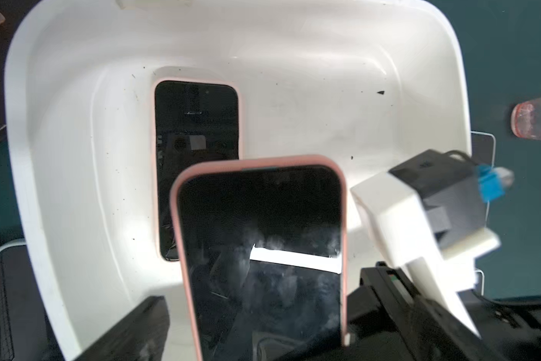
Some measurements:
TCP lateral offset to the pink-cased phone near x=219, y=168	Left by 2.7 cm
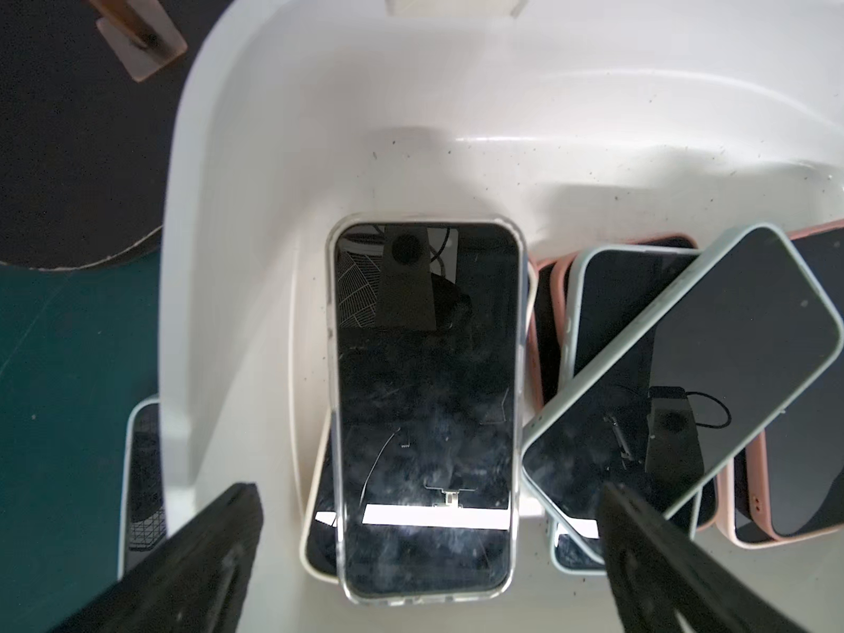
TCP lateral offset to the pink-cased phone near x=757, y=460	Right by 16.5 cm
